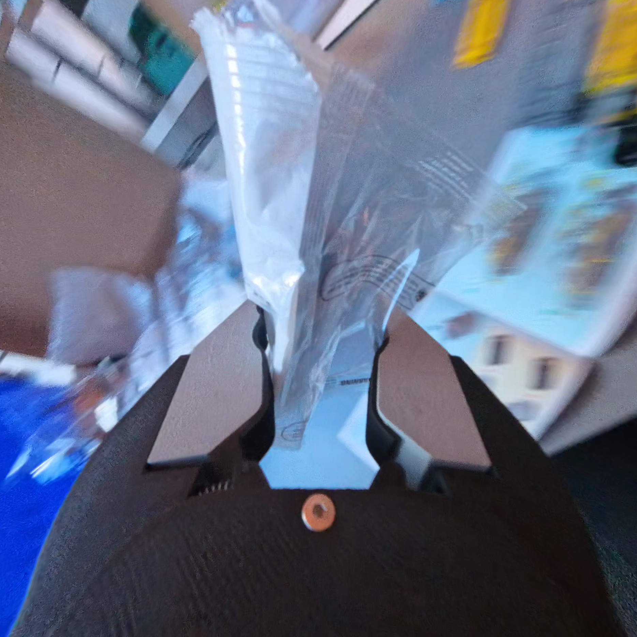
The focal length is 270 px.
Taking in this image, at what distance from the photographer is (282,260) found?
7.8cm

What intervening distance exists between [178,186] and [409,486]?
0.437 m

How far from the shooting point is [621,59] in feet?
0.502

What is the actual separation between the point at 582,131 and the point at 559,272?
4.93 inches

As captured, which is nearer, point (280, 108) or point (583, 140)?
point (280, 108)

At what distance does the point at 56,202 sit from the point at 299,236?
1.349 feet

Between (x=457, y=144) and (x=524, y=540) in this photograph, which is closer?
(x=524, y=540)

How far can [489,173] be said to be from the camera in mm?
255

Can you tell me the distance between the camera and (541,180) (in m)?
0.234

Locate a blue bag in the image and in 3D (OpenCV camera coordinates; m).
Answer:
(15, 471), at (-0.346, 0.176, 0.319)

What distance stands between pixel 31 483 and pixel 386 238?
47.2 centimetres

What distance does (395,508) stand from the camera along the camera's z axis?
5.0 centimetres

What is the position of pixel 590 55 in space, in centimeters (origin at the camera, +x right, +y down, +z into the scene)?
(18.0, -17.3, 18.0)

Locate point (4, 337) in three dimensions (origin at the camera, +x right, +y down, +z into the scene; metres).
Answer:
(-0.399, 0.024, 0.356)

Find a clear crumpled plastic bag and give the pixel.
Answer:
(313, 177)

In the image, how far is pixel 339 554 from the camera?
0.044m

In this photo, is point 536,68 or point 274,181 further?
point 536,68

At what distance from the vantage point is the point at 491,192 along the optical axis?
3.41 inches

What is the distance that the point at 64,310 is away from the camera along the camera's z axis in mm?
347
